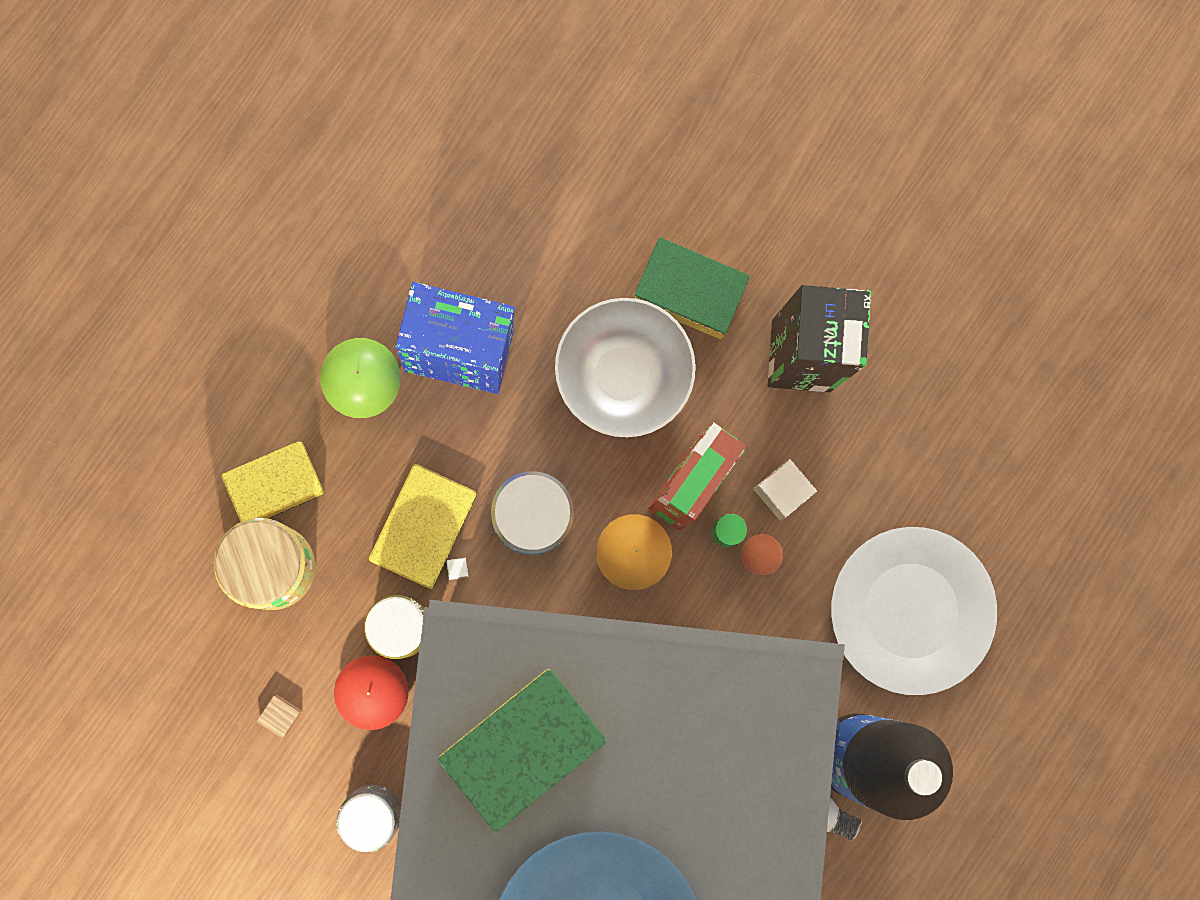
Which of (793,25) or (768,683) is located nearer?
(768,683)

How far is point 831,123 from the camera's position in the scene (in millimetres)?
2015

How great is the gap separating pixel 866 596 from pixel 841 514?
0.090 meters

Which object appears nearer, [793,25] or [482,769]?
[482,769]

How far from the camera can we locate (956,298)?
6.571 feet

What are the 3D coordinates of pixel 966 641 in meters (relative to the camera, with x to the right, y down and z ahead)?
(0.383, 0.200, 1.955)

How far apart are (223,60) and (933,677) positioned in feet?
3.251

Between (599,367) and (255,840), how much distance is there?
0.602m

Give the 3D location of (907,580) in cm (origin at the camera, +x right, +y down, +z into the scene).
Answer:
(32.3, 13.7, 196.5)

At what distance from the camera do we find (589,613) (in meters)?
1.948

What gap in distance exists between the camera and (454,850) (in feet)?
4.601

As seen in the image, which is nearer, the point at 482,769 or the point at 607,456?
the point at 482,769

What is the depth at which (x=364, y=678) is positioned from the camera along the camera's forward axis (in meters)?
1.863

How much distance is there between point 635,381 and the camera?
6.468 feet

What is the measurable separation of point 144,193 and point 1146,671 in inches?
46.03

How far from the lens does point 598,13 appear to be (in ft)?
6.607

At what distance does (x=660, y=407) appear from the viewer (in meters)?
1.955
